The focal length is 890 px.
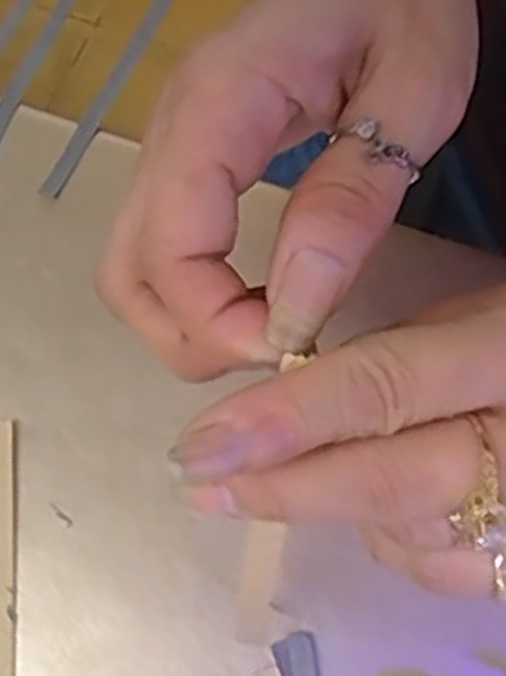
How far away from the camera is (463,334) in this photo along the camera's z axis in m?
0.17

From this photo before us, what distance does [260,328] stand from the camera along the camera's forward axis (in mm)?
185

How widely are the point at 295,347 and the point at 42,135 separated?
0.793 feet

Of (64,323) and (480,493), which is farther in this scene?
(64,323)

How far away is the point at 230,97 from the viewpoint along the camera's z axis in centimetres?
17.7

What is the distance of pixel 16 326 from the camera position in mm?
347

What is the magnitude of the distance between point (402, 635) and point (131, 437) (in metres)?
0.12

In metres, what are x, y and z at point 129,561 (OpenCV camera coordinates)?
(-0.044, 0.078, 0.323)

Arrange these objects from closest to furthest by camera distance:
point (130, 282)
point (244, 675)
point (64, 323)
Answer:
point (130, 282) → point (244, 675) → point (64, 323)

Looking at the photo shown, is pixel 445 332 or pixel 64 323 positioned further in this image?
pixel 64 323

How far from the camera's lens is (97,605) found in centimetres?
31.7

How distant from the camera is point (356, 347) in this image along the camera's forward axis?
0.583 ft

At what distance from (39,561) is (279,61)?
0.21 metres

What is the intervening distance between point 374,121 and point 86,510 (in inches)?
7.81

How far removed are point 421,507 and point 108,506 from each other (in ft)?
0.58

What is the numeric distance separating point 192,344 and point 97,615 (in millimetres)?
155

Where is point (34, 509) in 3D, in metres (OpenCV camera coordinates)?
(-0.079, 0.062, 0.327)

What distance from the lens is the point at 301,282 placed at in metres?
0.18

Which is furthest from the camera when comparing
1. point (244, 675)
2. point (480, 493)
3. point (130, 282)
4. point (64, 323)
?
point (64, 323)

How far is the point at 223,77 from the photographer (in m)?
0.18

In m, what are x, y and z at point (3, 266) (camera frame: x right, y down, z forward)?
(-0.102, -0.029, 0.358)

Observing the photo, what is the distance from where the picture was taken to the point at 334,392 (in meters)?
0.18

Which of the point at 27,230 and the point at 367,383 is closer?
the point at 367,383
